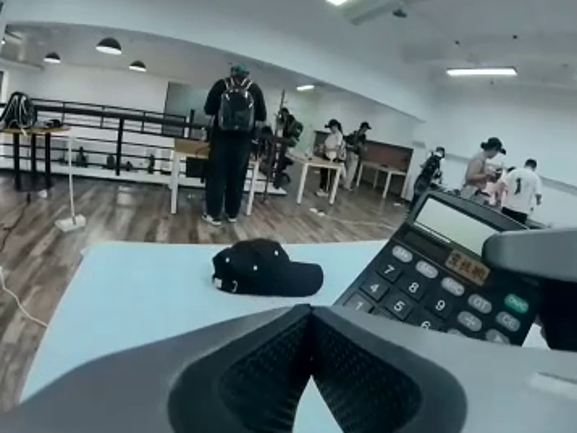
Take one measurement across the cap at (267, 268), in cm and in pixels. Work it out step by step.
Actual size ≈ 13.9 cm
Edge pixels: (267, 238), (267, 296)
Size in the image = 296 - 238 = 58 px
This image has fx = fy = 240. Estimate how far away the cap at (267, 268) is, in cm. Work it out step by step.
Distance = focal length * actual size / size in the image = 240 * 13.9 / 58 = 57.5 cm
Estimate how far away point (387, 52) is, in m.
4.428
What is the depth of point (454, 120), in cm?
484.4
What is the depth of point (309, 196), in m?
4.492
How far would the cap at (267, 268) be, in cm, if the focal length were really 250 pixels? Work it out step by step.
Distance = focal length * actual size / size in the image = 250 * 13.9 / 58 = 59.9 cm
